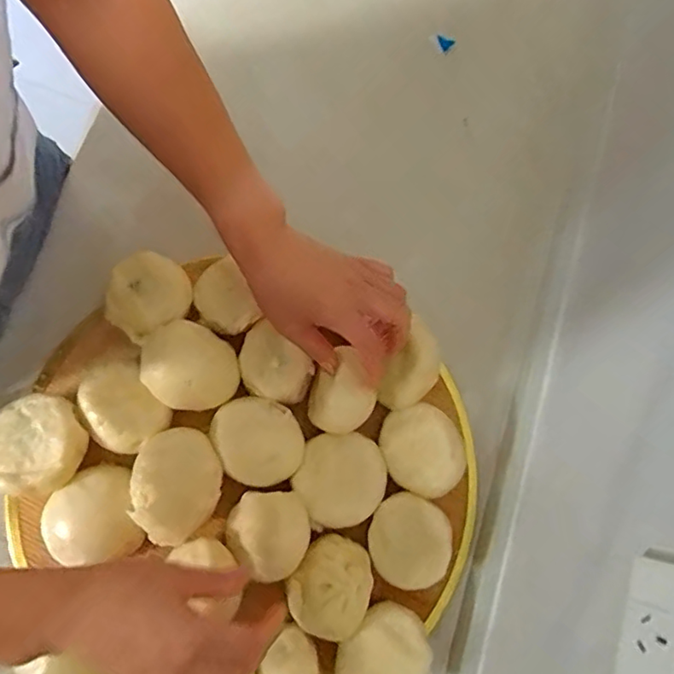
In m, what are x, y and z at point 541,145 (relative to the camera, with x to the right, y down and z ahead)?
(0.217, -0.203, 0.609)

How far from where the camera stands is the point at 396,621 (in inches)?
18.19

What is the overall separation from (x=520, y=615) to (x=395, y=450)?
0.679 ft

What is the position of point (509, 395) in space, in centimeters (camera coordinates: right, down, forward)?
(16.7, 5.7, 55.5)

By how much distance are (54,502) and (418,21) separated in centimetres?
60.8

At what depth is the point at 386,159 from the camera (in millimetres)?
672

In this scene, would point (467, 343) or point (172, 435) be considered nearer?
point (172, 435)

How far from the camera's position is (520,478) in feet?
1.717

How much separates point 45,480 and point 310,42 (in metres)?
0.545

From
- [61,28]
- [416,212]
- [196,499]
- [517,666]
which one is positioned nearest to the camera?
[61,28]

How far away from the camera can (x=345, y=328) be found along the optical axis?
434 millimetres

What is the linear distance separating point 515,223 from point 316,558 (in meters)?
0.394

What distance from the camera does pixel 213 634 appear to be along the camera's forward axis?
35.1 cm

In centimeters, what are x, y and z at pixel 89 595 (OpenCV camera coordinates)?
(-14.6, 15.3, 33.8)

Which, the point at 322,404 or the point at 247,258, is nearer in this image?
the point at 247,258

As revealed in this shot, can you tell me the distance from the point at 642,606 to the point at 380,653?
0.734ft

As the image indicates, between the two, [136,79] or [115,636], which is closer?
[115,636]

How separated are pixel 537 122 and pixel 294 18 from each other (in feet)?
0.996

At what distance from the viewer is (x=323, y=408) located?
48.1 cm

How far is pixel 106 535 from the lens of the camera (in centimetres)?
45.6

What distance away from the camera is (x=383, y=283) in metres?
0.445

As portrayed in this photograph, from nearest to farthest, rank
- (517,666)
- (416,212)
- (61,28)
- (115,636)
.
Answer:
(115,636), (61,28), (517,666), (416,212)

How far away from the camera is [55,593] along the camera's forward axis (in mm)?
332
